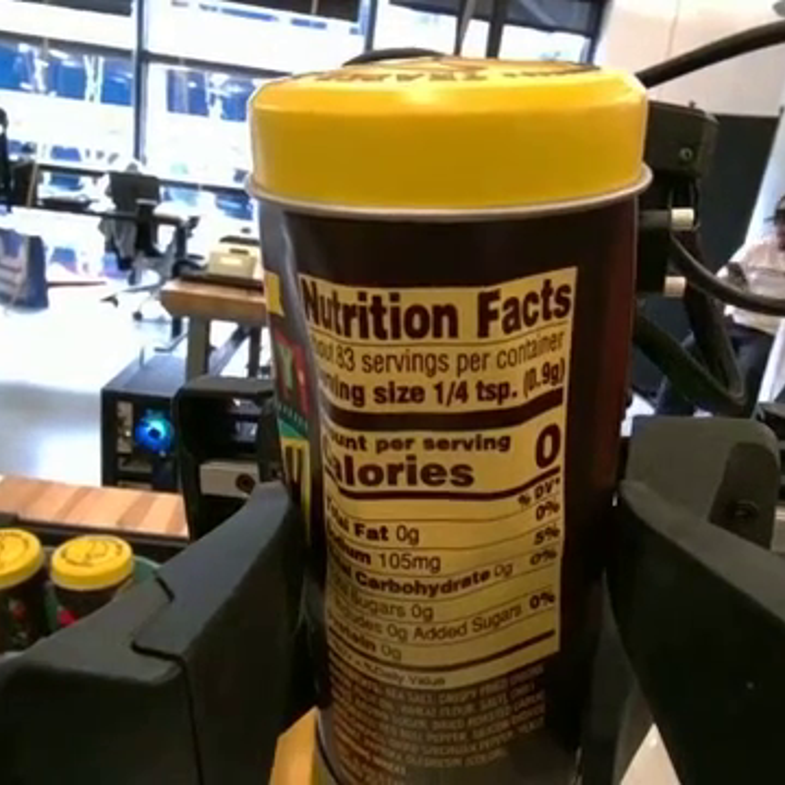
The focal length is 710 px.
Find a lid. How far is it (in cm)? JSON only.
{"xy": [419, 134], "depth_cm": 7.0}
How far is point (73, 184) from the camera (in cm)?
372.3
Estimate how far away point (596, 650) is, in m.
0.106
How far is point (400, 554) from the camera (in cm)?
9.0
